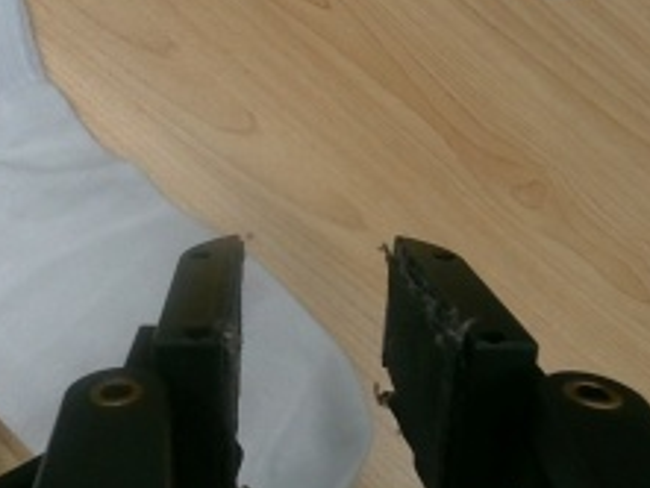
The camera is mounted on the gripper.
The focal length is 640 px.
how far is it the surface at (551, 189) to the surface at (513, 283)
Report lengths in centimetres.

4.4 centimetres.

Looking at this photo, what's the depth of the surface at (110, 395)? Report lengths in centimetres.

7.0 centimetres.

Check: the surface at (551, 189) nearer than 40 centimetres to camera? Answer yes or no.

Yes.

